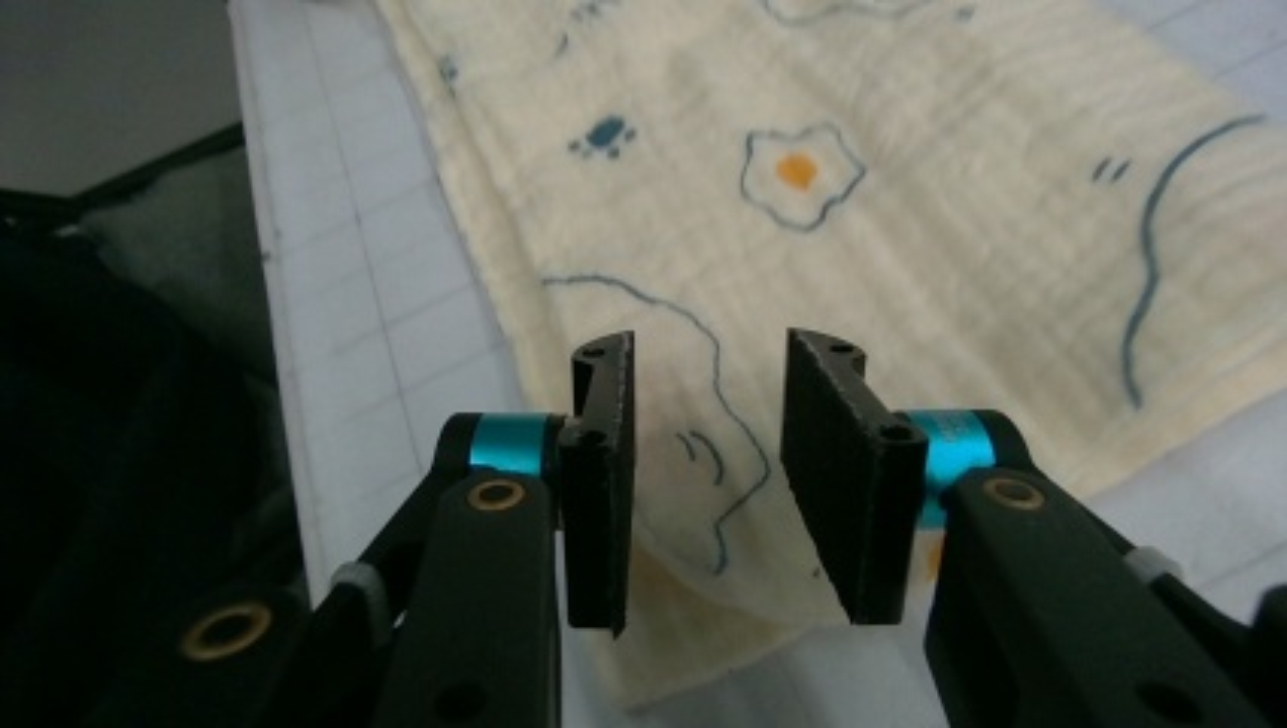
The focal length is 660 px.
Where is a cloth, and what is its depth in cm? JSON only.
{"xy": [948, 183], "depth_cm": 13.9}
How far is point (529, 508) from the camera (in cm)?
6.5
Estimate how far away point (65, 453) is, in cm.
21.4
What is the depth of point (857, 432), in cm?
7.2
